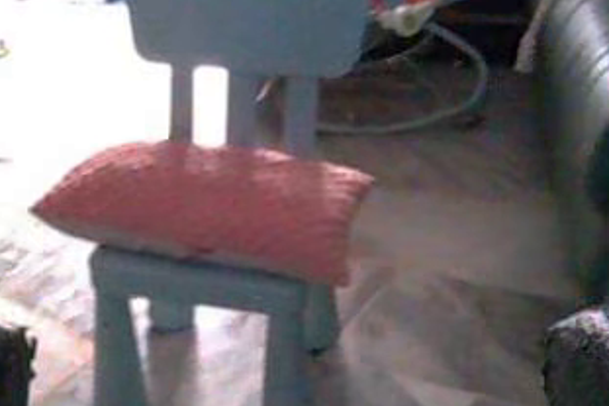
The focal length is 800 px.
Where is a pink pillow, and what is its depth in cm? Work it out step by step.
Pixel: (263, 208)
Edges: (67, 176), (349, 226)
Span in pixels = sqrt((349 - 67)**2 + (226 - 176)**2) = 286 px
True span ~ 35.2 cm
Depth = focal length * true span / span in pixels = 800 * 35.2 / 286 = 98.5 cm
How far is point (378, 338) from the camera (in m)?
1.241
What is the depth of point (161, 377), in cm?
117.6
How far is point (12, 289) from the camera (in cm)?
137.0
